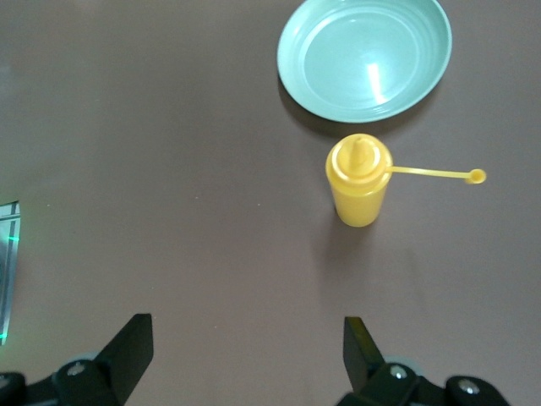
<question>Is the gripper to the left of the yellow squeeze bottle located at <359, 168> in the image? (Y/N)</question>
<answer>Y.</answer>
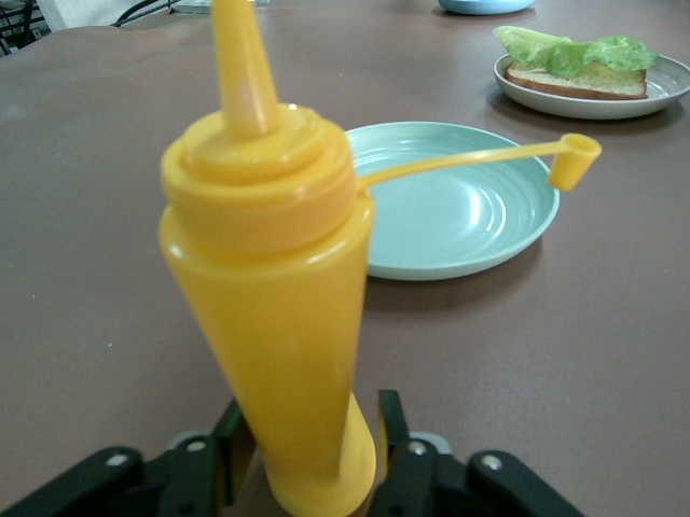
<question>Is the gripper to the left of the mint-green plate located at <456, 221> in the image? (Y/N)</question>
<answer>Y.</answer>
